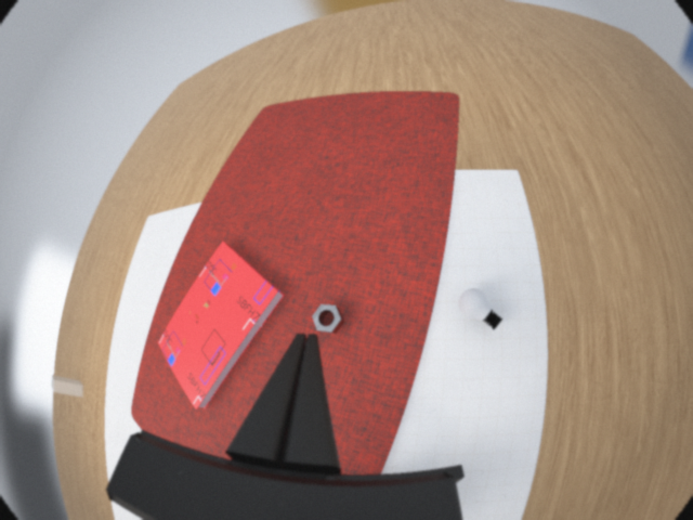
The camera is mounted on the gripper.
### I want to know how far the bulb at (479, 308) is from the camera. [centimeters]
Approximately 19.7 cm

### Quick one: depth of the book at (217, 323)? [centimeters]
Approximately 27.8 cm

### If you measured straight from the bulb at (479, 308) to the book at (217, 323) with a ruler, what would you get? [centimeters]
Approximately 28.0 cm

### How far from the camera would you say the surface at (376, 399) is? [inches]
Approximately 8.4 in

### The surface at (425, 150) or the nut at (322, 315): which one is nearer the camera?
The nut at (322, 315)

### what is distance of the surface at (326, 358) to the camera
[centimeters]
Approximately 24.2 cm

